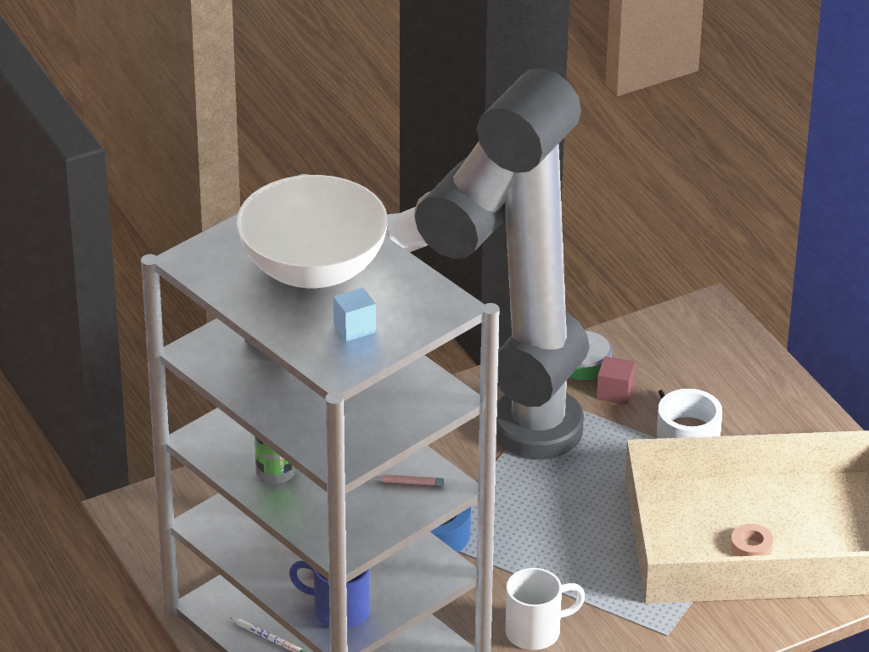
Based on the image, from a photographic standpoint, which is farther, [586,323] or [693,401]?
[586,323]

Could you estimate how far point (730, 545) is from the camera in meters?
4.603

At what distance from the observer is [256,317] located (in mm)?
4019

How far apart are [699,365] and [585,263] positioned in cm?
145.9

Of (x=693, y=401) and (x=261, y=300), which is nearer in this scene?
(x=261, y=300)

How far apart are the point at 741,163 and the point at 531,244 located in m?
2.152

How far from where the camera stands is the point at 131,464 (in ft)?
19.344

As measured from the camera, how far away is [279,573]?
4321 millimetres

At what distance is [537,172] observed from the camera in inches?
175.66

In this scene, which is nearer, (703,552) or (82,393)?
(703,552)

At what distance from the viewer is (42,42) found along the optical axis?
273.20 inches

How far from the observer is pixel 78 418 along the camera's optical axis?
5.708 meters

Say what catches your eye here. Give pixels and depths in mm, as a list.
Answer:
- bowl (312,229): 4136 mm
- mug (536,608): 4396 mm

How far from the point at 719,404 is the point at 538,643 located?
537 mm

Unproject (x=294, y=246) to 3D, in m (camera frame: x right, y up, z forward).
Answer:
(-0.179, 0.101, 4.121)

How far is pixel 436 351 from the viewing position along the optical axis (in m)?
6.149

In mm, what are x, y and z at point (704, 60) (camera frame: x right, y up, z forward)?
(576, 565, 6902)

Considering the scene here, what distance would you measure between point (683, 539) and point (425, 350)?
778 mm
